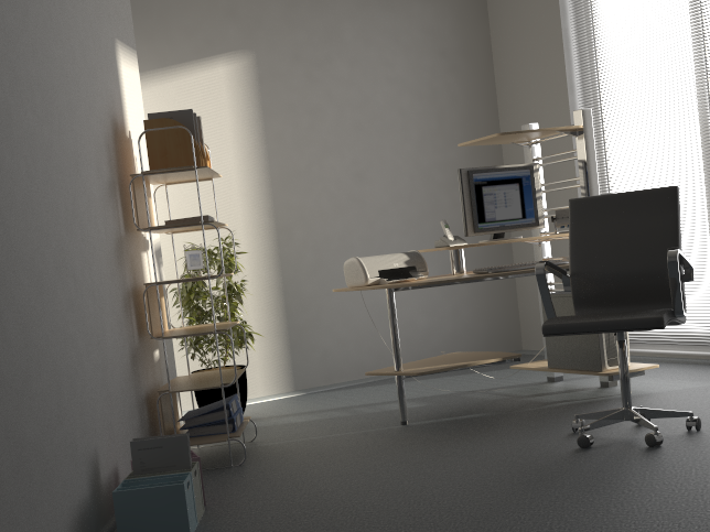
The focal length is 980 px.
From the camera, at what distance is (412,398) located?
19.4ft

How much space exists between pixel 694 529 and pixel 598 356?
7.94 ft

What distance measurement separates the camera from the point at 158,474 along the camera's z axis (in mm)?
3531

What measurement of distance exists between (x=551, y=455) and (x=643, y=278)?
0.91 m

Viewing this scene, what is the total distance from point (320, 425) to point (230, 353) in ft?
4.34

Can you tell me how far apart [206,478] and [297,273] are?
8.49ft

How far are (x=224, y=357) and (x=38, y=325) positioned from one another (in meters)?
2.84

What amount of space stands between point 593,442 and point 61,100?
8.22 ft

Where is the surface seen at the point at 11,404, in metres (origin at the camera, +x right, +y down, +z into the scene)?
(-0.96, 0.39, 2.71)

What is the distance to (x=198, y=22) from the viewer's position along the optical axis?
6.42m

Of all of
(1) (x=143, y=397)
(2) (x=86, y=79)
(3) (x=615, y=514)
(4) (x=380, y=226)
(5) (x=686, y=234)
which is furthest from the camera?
(4) (x=380, y=226)

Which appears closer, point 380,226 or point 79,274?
point 79,274

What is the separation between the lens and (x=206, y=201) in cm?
639

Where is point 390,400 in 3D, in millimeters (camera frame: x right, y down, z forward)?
(218, 818, 5913)

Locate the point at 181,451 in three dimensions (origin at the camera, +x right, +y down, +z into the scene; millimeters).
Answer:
(-641, 683, 3576)

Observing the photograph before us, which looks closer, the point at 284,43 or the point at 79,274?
the point at 79,274

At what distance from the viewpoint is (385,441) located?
15.2 ft

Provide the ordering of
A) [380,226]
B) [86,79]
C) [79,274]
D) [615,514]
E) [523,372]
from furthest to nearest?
[380,226], [523,372], [86,79], [79,274], [615,514]

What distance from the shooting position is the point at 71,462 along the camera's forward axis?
3.20m

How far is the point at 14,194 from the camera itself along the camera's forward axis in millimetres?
2977

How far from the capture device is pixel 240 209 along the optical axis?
21.3ft

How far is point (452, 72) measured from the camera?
7334mm

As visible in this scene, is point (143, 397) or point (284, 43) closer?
point (143, 397)
